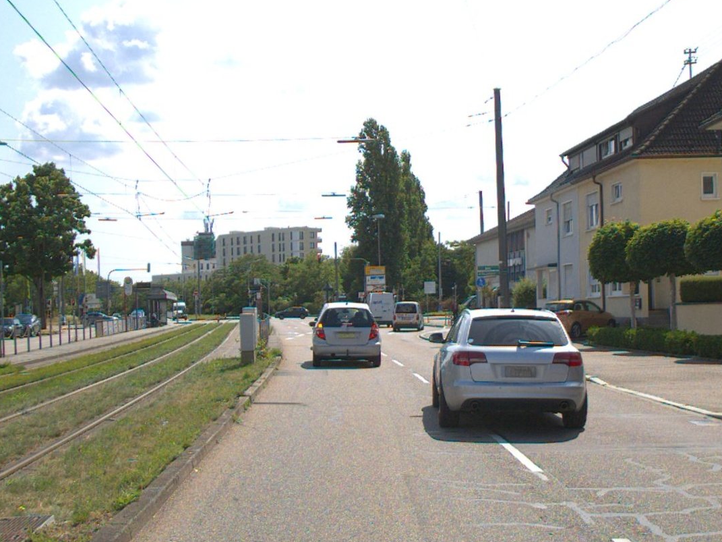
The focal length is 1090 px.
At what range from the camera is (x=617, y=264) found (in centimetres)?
3555

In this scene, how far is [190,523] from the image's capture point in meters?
7.72

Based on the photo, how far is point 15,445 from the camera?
12.6 metres

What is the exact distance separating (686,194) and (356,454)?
34025mm

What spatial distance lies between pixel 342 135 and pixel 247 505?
41.3m

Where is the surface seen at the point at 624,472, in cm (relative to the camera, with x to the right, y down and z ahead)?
(244, 178, 1002)

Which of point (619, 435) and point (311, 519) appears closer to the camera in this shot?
point (311, 519)

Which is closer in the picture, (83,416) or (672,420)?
(672,420)

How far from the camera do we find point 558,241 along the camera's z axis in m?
54.7

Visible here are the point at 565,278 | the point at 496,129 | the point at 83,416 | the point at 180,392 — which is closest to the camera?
the point at 83,416

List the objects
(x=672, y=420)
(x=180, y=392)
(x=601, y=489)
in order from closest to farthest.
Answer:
1. (x=601, y=489)
2. (x=672, y=420)
3. (x=180, y=392)

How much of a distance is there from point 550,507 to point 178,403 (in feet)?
32.3

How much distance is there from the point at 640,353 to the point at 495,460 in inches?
733

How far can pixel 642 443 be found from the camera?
12.2 metres

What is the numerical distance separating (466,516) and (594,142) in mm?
45358

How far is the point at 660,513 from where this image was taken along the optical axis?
8.14m

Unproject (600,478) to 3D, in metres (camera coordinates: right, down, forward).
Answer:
(2.16, 1.78, 9.77)

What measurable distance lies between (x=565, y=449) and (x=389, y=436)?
2120 mm

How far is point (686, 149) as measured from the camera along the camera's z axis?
4236 centimetres

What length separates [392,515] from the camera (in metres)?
8.07

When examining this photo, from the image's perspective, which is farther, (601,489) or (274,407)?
(274,407)

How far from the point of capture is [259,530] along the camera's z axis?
7497mm

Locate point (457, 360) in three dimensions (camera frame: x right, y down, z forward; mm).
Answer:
(1138, 1010, 12834)
